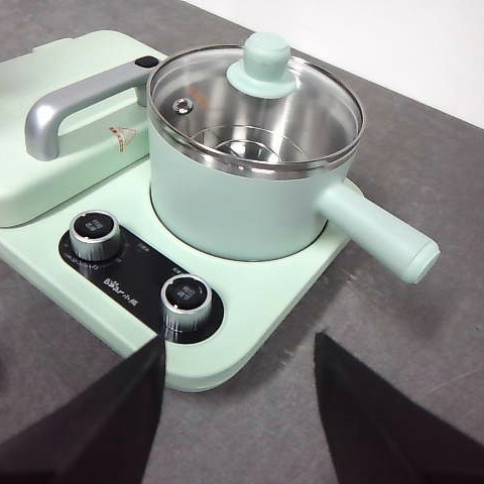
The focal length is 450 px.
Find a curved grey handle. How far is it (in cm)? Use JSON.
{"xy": [68, 100], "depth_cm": 32.9}
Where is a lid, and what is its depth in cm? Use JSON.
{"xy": [254, 111], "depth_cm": 32.0}
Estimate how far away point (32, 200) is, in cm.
32.7
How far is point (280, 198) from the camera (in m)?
0.30
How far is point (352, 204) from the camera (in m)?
0.30
